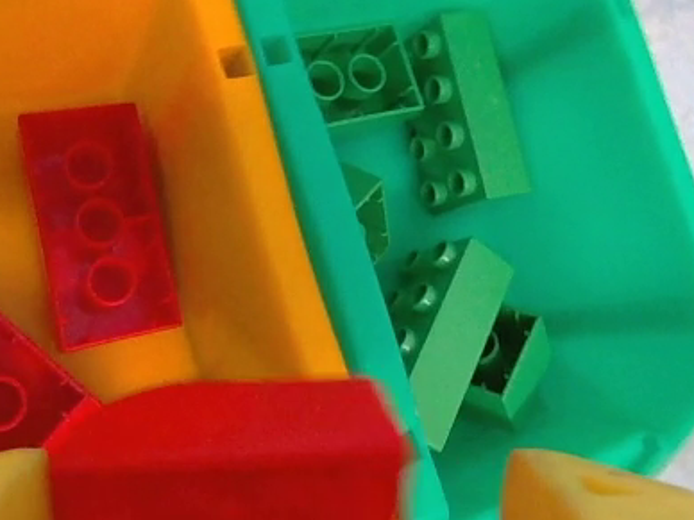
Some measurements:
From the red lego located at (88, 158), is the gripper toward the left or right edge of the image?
Right

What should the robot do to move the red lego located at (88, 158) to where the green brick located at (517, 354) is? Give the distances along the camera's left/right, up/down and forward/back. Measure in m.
0.127 m right; 0.059 m down; 0.030 m forward

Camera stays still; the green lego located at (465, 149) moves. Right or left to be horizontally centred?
Left

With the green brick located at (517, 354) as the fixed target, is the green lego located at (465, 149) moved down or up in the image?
Down

